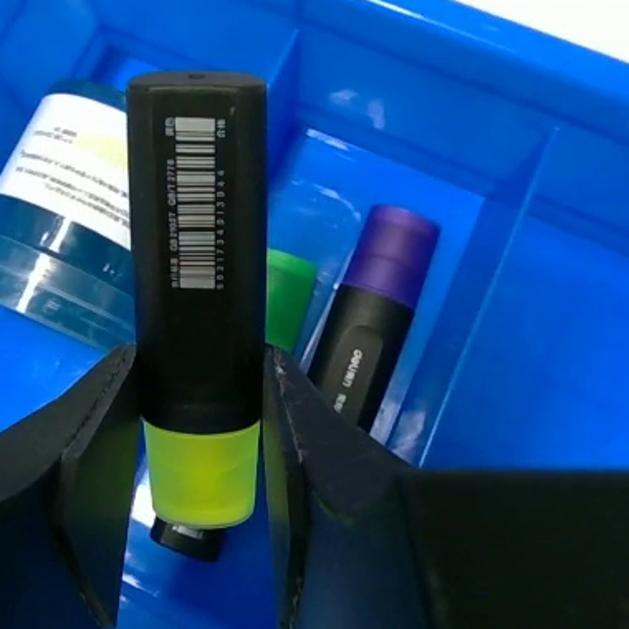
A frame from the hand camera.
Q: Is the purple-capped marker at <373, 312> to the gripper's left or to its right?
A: The answer is right.
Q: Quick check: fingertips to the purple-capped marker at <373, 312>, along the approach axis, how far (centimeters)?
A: The purple-capped marker at <373, 312>: 5.0 centimeters.
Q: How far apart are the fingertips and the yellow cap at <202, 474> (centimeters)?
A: My estimate: 2.5 centimeters.
